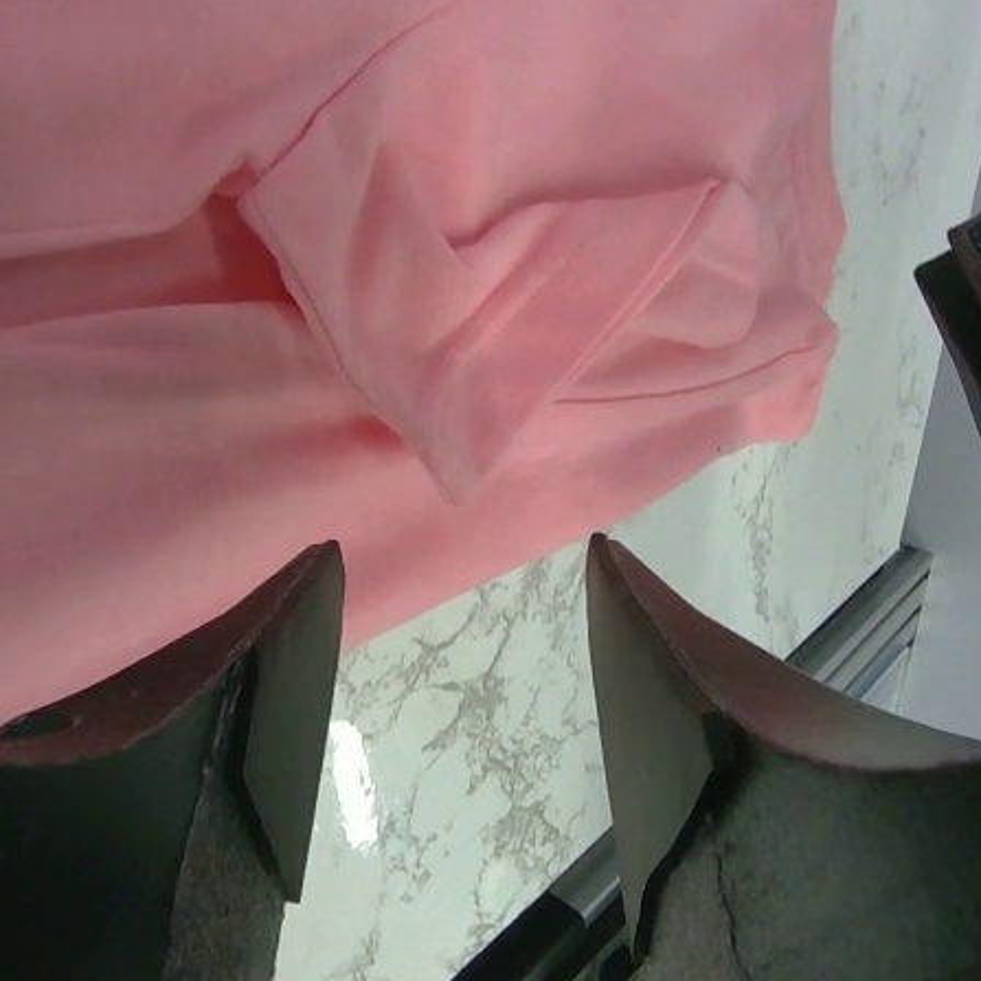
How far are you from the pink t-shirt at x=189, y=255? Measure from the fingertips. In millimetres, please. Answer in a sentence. The Euclidean distance from the gripper fingertips to the pink t-shirt is 72 mm.
